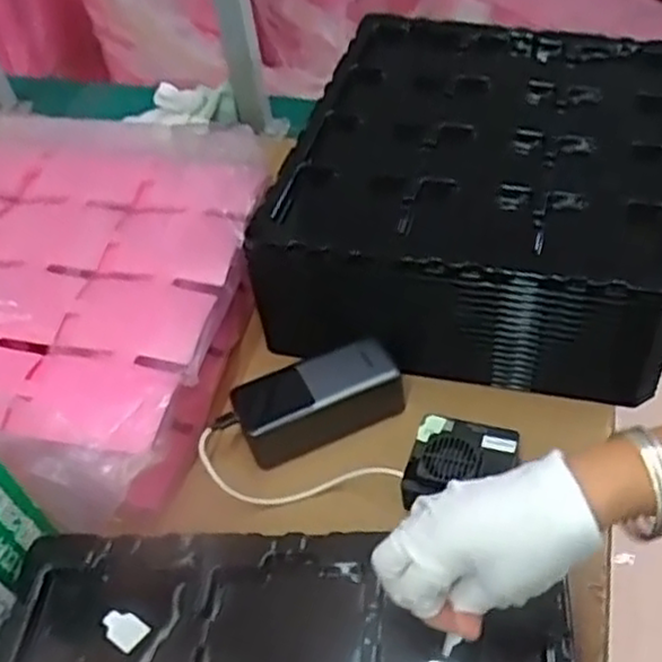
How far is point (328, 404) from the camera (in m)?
0.61
